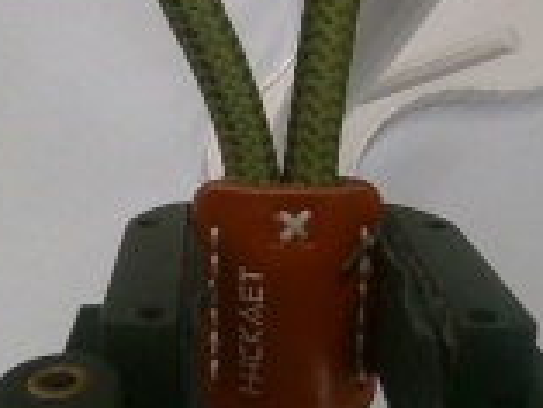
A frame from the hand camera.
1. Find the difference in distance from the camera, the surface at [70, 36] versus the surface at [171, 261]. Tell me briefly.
About 212 mm.
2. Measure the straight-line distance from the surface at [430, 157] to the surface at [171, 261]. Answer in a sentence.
That's roughly 242 mm.
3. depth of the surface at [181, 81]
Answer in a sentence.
I'd say 309 mm.
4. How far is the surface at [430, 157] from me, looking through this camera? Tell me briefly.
Estimated at 320 mm.
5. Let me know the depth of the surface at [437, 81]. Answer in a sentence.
I'd estimate 314 mm.
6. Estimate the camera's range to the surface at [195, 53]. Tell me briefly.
About 103 mm.
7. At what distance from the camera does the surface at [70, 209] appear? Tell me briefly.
Approximately 292 mm.
